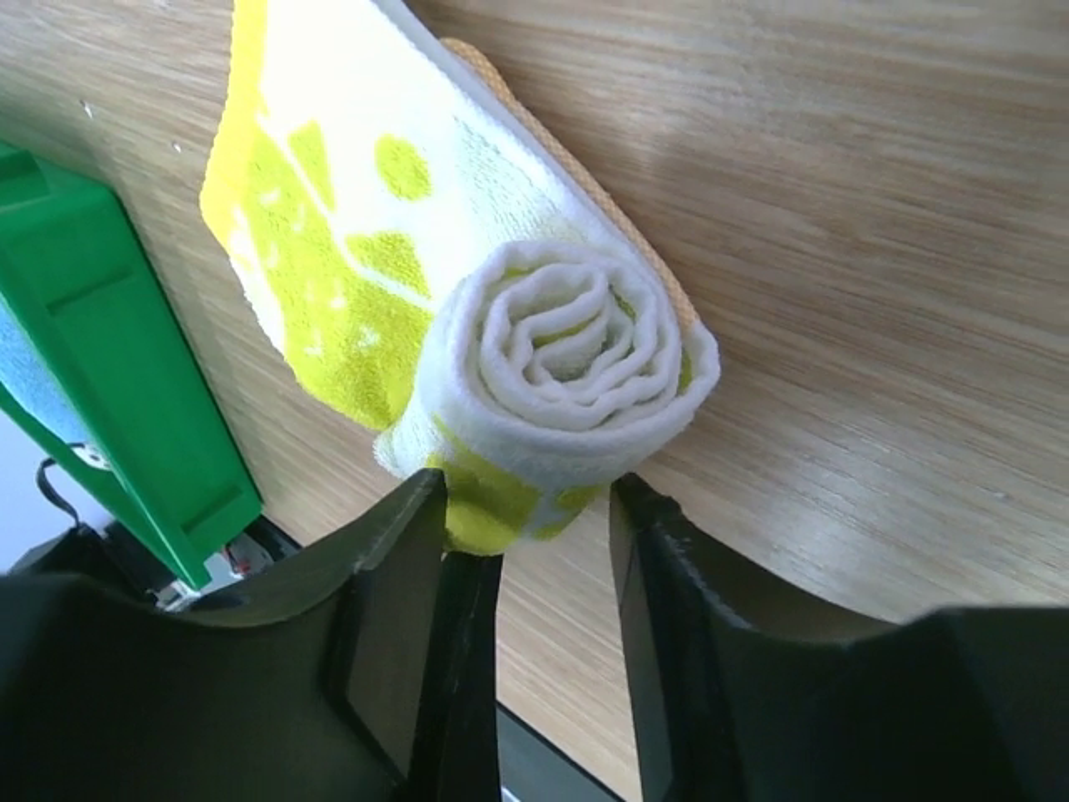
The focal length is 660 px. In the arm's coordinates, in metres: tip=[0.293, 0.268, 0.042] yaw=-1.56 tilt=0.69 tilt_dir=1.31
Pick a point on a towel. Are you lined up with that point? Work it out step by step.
Towel: at (547, 304)
Where the gripper would land if it went straight down: (599, 411)
Error right in the image: about 0.005 m, ignoring height (the point only appears left of the landing spot because of the viewpoint)
Error up in the image: about 0.047 m
Image right, in the arm's axes = (cos(yaw), sin(yaw)) = (cos(-1.56), sin(-1.56)) = (0.011, -1.000)
Image up, in the arm's axes = (-sin(yaw), cos(yaw)) = (1.000, 0.011)
Move = error right * image right + error up * image up = 0.005 * (0.011, -1.000) + 0.047 * (1.000, 0.011) = (0.047, -0.004) m
Target = tip + move = (0.293, 0.268) + (0.047, -0.004) = (0.340, 0.264) m
Distance to move = sqrt(0.047^2 + (-0.004)^2) = 0.047 m
Lined up (within 0.02 m)? 0.047 >= 0.02, so no
